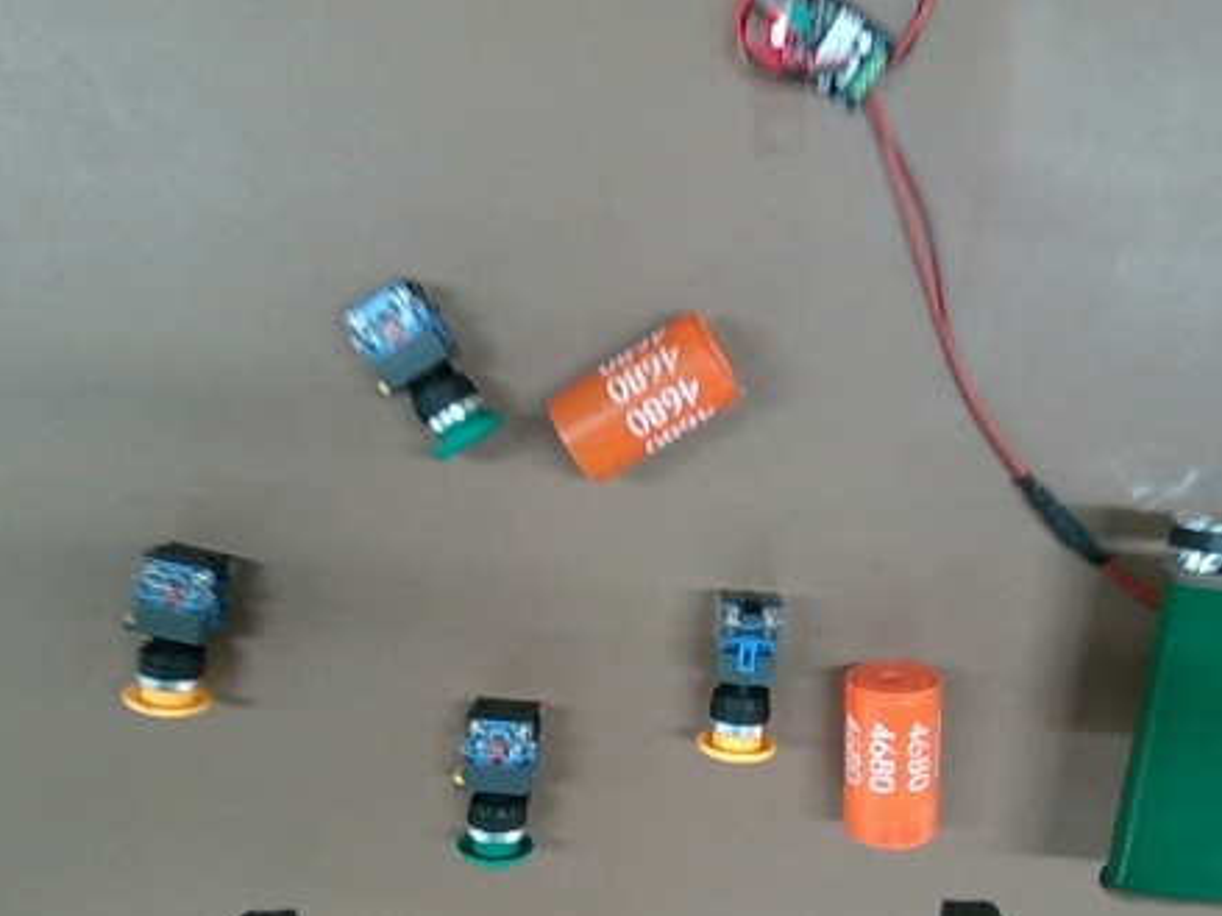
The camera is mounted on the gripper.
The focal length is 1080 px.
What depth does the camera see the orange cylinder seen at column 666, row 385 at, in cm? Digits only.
46.8
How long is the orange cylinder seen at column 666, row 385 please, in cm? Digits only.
7.9
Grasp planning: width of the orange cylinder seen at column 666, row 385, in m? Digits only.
0.044
